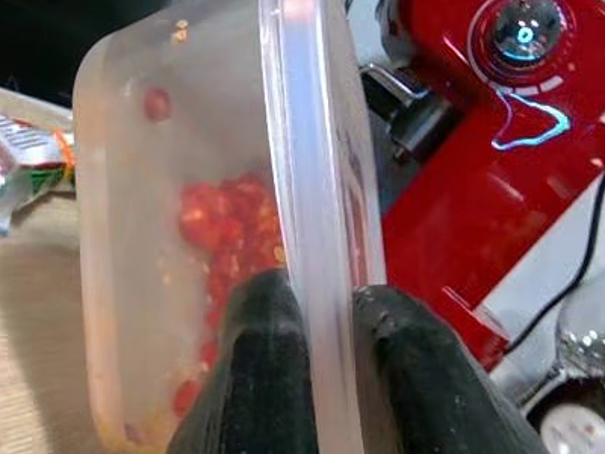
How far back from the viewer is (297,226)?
3.95 inches

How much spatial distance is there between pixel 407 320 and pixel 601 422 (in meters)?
0.496

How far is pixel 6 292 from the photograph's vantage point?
18.5 centimetres

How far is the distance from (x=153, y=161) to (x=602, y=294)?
1.506 feet

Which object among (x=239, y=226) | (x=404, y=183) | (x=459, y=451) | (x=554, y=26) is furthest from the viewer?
(x=404, y=183)

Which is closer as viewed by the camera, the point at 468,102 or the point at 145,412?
the point at 145,412

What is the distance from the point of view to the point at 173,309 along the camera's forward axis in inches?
5.90

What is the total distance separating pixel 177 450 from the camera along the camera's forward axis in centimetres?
6.3

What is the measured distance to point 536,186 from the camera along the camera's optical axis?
44.4 centimetres

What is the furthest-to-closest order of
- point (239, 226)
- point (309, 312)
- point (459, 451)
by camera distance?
point (239, 226), point (309, 312), point (459, 451)

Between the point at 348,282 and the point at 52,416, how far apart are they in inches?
3.93

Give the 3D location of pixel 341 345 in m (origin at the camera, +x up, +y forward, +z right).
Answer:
(-0.018, 0.092, 0.006)

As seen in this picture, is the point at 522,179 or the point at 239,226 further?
the point at 522,179

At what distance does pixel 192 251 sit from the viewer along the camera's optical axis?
149mm

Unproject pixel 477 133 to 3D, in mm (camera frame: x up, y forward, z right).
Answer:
(67, 447, 126)

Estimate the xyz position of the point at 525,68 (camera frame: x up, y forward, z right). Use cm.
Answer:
(11.3, 44.3, 15.9)

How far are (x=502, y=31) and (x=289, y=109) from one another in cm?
39.3

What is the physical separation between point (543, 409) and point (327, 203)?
479mm

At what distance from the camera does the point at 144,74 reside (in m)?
0.159

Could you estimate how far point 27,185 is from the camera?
21.8 centimetres

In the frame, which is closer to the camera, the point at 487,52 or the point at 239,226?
the point at 239,226

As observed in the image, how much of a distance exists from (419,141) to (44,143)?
35.6 centimetres

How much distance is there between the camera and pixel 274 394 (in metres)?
0.064
